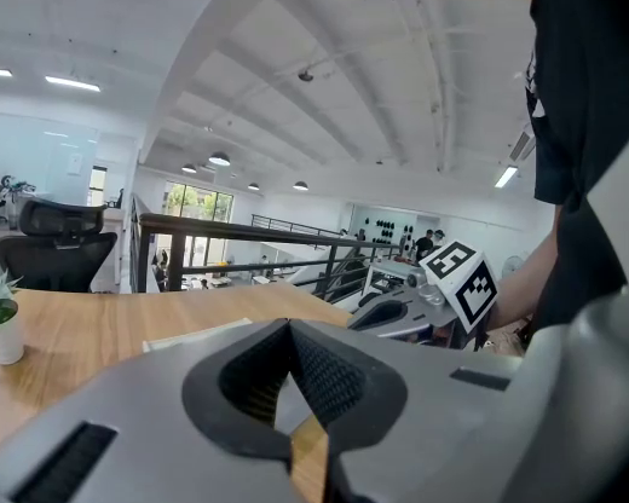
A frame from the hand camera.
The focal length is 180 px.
depth to the spot at pixel (143, 109) ... 7.8 ft
sensor-to-spot at pixel (358, 212) distance ... 20.4 ft
front-most of the spot at pixel (296, 107), the spot at pixel (374, 70) ... the spot at pixel (374, 70)
the spot at pixel (428, 204) camera distance ... 16.2 ft
